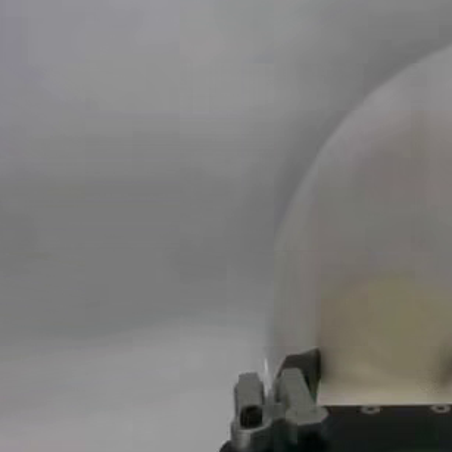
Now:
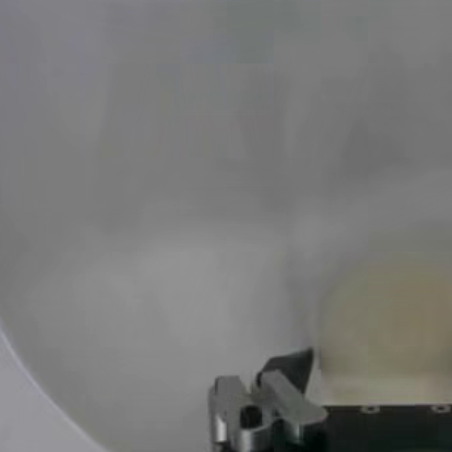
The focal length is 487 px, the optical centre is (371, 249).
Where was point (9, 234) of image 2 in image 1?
[281, 346]
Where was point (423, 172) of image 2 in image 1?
out of view
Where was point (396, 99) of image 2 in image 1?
out of view
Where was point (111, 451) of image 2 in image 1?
out of view
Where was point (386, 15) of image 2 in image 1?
out of view
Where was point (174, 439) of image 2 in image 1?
out of view
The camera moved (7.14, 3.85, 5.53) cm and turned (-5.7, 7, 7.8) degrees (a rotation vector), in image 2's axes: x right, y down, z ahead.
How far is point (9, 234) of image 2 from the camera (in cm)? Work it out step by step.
In image 1: (281, 346)
Lens distortion: too large to triangulate
Depth ≈ 18.7 cm
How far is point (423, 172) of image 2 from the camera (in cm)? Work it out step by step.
In image 1: out of view, so can't triangulate
Depth ≈ 23.8 cm
